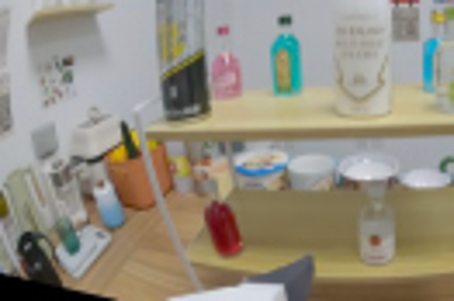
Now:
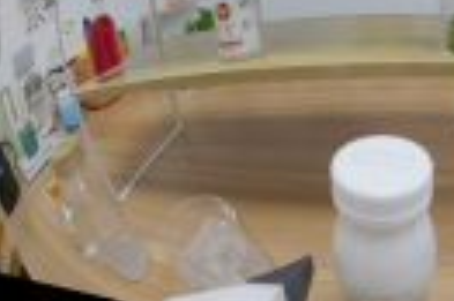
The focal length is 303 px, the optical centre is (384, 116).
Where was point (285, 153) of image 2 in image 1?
[367, 284]
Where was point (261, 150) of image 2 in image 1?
[345, 281]
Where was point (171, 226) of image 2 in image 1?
out of view
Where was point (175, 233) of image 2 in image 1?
out of view
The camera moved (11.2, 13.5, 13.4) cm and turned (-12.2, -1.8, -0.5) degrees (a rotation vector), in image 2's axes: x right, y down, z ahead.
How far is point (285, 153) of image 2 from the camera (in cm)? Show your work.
In image 1: (367, 284)
Lens distortion: too large to triangulate
Estimated depth ≈ 37.7 cm
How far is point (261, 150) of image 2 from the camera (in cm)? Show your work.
In image 1: (345, 281)
Lens distortion: too large to triangulate
Estimated depth ≈ 38.3 cm
